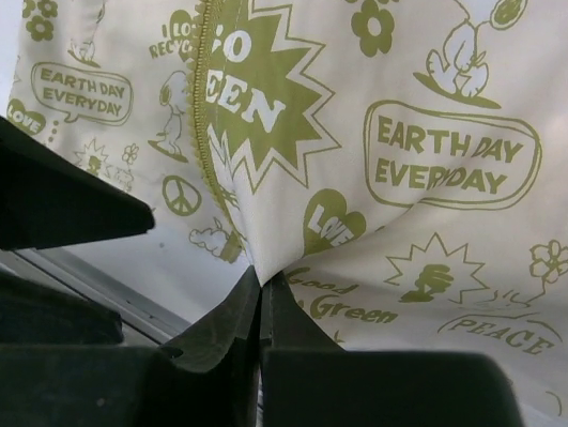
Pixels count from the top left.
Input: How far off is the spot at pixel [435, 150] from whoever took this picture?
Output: 17 cm.
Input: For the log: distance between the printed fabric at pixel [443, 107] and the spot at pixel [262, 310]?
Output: 12 cm.
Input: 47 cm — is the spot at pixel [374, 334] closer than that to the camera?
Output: Yes.
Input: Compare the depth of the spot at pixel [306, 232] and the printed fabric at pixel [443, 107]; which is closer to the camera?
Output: The spot at pixel [306, 232].
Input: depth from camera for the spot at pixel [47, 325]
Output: 13 cm.
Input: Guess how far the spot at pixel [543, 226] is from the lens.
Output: 18 cm.
